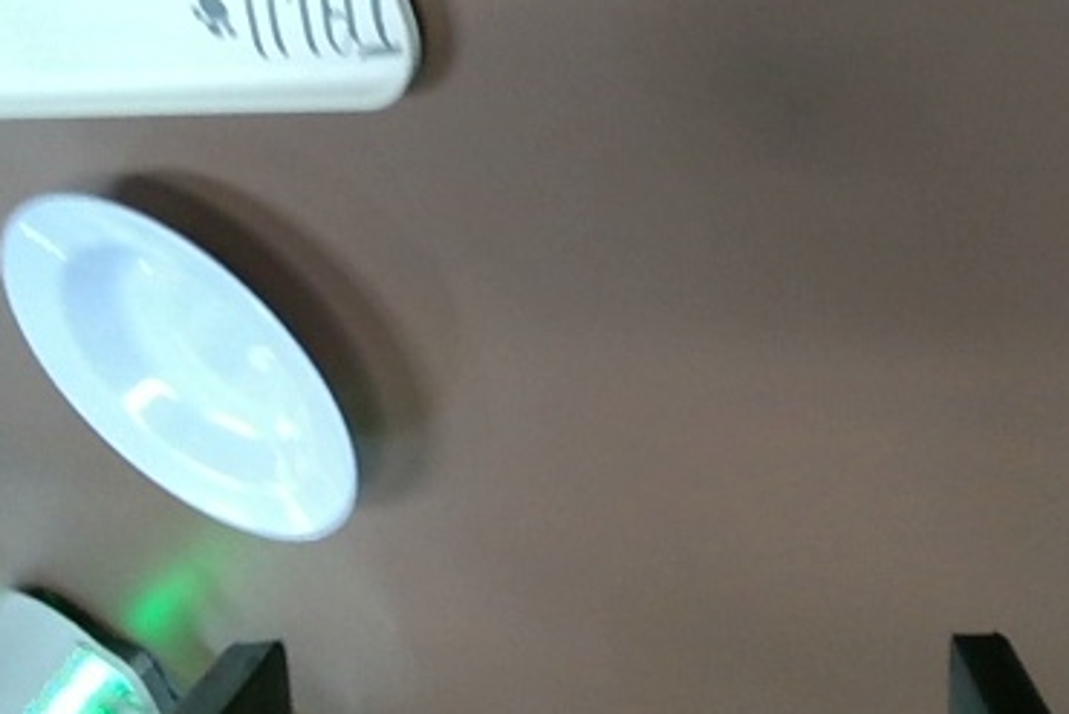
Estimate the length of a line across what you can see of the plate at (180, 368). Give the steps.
Actual span ≈ 21.9 cm
Opposite edges: (20, 208), (339, 527)
Apparent span = √((339 − 20)² + (527 − 208)²) = 451 px
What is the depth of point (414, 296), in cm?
50.3
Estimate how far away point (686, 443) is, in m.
0.482
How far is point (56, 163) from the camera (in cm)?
56.5
